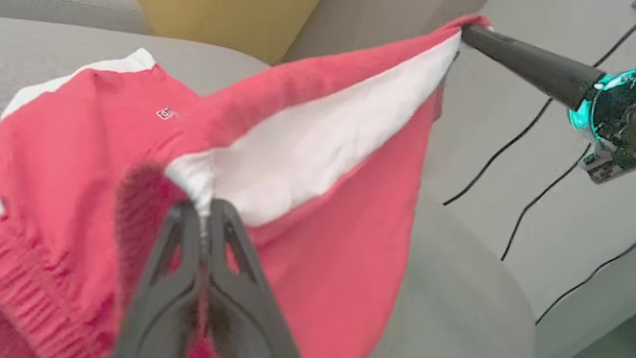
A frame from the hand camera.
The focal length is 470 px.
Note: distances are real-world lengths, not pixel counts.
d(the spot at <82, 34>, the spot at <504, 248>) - 967 mm.
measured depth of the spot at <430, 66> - 283 mm.
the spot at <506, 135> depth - 1078 mm.
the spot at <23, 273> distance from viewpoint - 126 mm.
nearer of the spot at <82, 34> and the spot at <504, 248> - The spot at <82, 34>.
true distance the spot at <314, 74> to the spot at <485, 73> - 953 mm.
